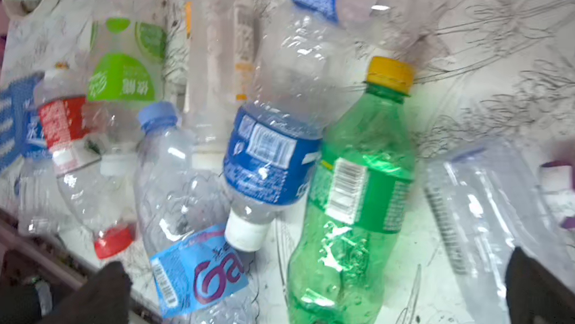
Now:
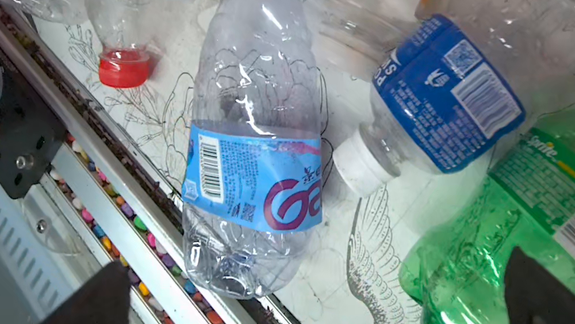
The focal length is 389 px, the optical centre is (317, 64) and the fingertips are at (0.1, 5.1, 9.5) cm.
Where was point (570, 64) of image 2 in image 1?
[326, 90]
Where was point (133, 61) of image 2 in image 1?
[114, 232]
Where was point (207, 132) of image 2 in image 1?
[153, 256]
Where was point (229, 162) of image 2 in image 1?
[169, 270]
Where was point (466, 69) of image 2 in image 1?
[249, 133]
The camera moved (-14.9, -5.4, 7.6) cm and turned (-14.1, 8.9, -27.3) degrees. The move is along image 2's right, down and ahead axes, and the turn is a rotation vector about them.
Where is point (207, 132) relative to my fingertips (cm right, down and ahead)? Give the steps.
Same point in image 1: (153, 256)
Lens distortion: small
Without the rotation = (153, 256) rotated by (14.1, -8.9, 27.3) degrees = (39, 53)
Disparity in x = 39 − 207 = -168 px
Pixels from centre = 39 − 317 = -278 px
Depth = (focal length × move right − pixels from centre × move ahead) / disparity = (389 × (-14.9) − (-278) × 7.6) / (-168) = (-5796.1 − (-2112.8)) / (-168) = -3683.3 / (-168) = 21.9 cm
Right of the camera ≈ -6.2 cm
Down from the camera ≈ 3.6 cm
Offset = (right, down, depth) − fingertips = (-6.2, 3.6, 21.9) − (0.1, 5.1, 9.5) = (-6.3, -1.5, 12.4) cm
Is that point where the fingertips would close? no
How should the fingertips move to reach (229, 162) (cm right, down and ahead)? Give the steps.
Same point in image 1: (169, 270)
Lens distortion: small
Without the rotation = (169, 270) rotated by (14.1, -8.9, 27.3) degrees = (51, 72)
Disparity in x = 51 − 229 = -178 px
Pixels from centre = 51 − 317 = -266 px
Depth = (focal length × move right − pixels from centre × move ahead) / disparity = (389 × (-14.9) − (-266) × 7.6) / (-178) = (-5796.1 − (-2021.6)) / (-178) = -3774.5 / (-178) = 21.2 cm
Right of the camera ≈ -4.8 cm
Down from the camera ≈ 5.0 cm
Offset = (right, down, depth) − fingertips = (-4.8, 5.0, 21.2) − (0.1, 5.1, 9.5) = (-4.9, -0.1, 11.7) cm
Is that point where the fingertips would close? no
